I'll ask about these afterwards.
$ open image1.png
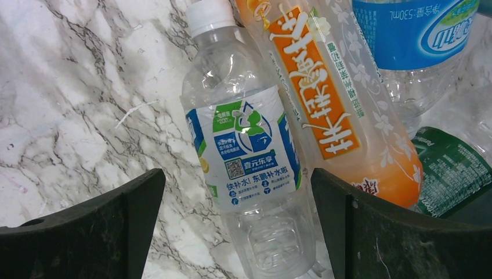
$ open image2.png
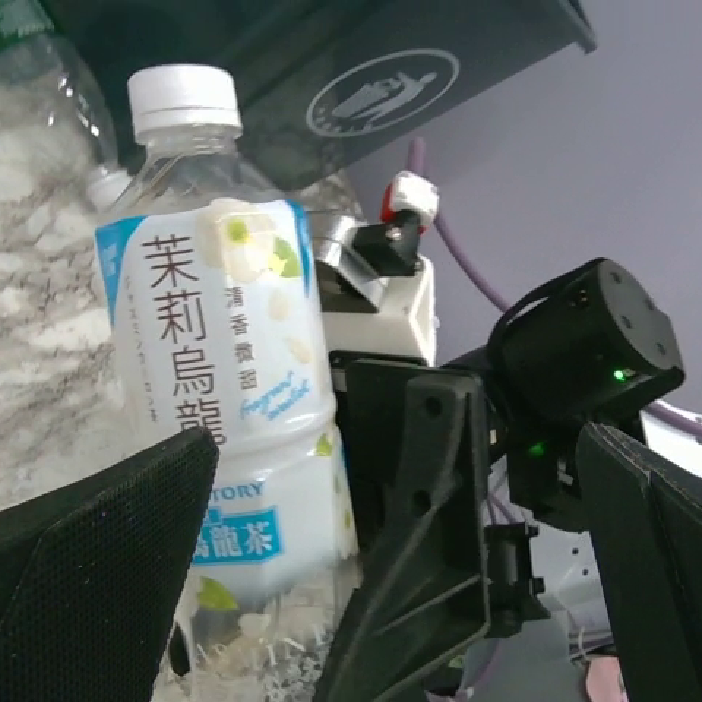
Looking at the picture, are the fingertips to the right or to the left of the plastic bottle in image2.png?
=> Right
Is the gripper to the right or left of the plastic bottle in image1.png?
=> Left
